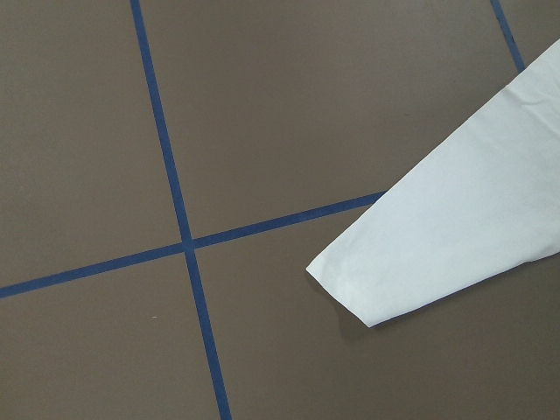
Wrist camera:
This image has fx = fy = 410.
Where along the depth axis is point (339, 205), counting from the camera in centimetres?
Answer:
Approximately 42.1 centimetres
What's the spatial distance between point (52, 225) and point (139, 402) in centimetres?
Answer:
Approximately 19.4 centimetres
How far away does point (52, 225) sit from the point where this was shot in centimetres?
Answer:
Approximately 40.9 centimetres
